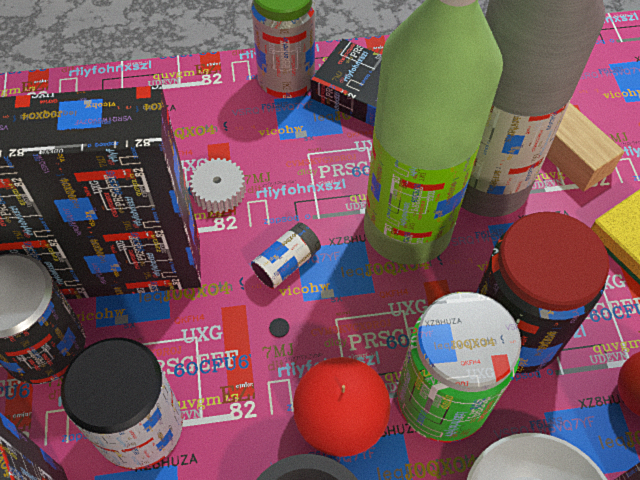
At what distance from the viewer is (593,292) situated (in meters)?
0.561

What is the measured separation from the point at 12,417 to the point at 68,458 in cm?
6.4

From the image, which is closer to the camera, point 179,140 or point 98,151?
point 98,151

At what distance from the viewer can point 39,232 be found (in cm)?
60.6

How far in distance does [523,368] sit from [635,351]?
11.3 centimetres

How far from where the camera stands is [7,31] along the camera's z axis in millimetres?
1859

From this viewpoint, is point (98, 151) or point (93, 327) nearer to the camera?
point (98, 151)

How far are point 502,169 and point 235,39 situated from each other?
1291mm

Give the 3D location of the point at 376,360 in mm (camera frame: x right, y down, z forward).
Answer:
(51, 108, 680)

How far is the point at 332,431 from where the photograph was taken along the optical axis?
584 millimetres

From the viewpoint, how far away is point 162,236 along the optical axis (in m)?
0.630

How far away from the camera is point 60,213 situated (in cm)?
58.6

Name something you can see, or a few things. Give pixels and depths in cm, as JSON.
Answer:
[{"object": "jar", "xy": [546, 281], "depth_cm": 56.5}, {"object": "can", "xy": [35, 322], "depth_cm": 58.2}]

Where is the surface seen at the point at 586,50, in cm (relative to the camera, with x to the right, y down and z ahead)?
(20.2, -14.4, 57.4)

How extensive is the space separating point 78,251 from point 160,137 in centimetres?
16.1

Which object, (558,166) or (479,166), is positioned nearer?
(479,166)

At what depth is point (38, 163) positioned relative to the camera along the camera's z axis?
0.531 metres

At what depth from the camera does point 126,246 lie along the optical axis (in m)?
0.638
